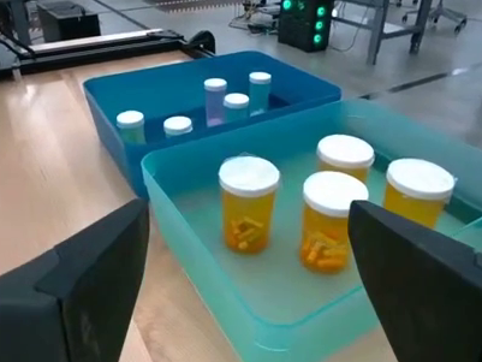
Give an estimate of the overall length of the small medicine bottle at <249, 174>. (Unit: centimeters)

7.8 centimeters.

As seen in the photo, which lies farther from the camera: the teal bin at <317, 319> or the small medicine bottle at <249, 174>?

the small medicine bottle

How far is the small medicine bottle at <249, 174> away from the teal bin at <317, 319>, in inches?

About 4.8 inches, straight-line.

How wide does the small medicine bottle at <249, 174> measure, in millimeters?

38 millimeters or so.

